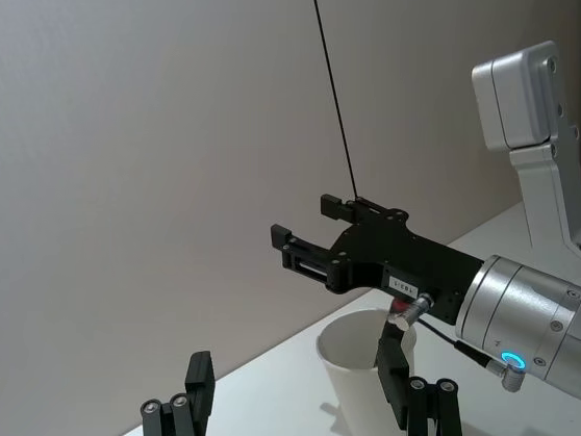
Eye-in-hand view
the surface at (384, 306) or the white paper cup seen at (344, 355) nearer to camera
The white paper cup seen at (344, 355).
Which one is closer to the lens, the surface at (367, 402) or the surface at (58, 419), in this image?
The surface at (367, 402).
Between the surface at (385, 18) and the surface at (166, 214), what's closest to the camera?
The surface at (166, 214).
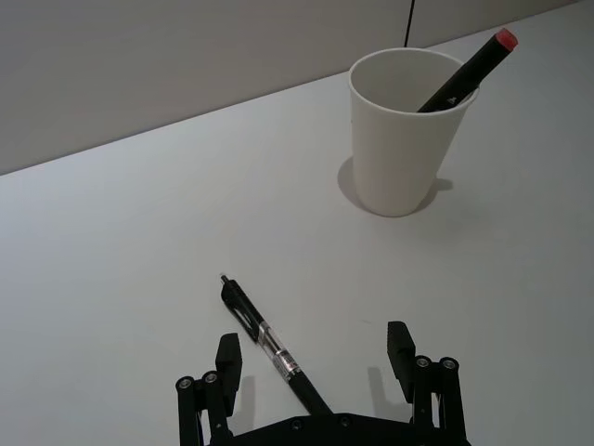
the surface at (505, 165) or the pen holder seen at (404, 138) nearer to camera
The pen holder seen at (404, 138).
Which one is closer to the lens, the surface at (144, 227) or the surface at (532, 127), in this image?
The surface at (144, 227).
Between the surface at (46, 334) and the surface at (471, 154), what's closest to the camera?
The surface at (46, 334).
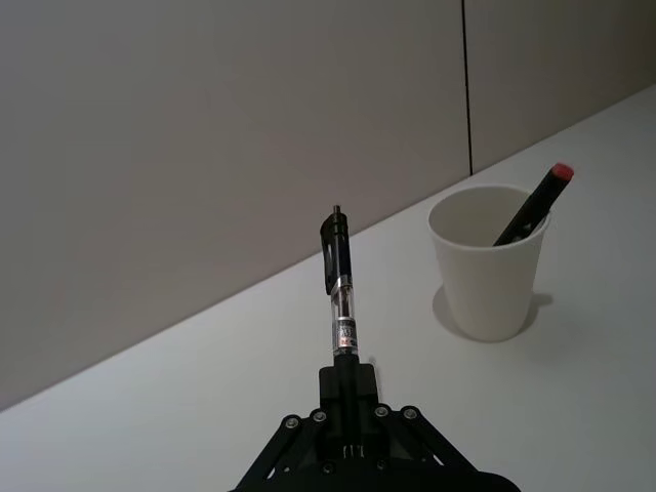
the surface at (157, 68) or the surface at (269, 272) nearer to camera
The surface at (157, 68).
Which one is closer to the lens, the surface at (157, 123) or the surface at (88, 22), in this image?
The surface at (88, 22).
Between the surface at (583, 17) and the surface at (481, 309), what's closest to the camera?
The surface at (481, 309).
